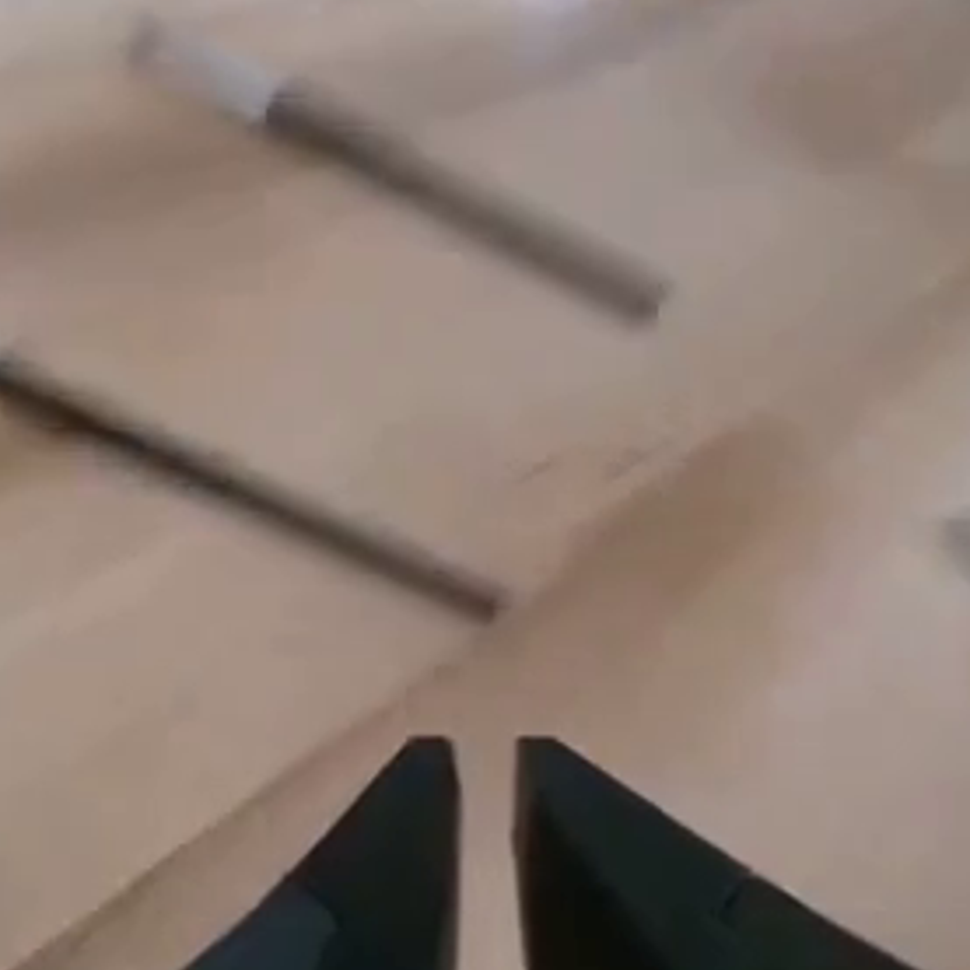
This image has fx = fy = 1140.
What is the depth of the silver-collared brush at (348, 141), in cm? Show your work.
Real size: about 14.3 cm
Edge pixels: (135, 31), (661, 302)
Size in the image = sqrt((661 - 135)^2 + (302 - 31)^2) = 592 px
Distance = focal length * real size / size in the image = 1140 * 14.3 / 592 = 27.5 cm
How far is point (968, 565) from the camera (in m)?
0.270
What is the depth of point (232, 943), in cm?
6.7
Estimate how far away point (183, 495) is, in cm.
21.0
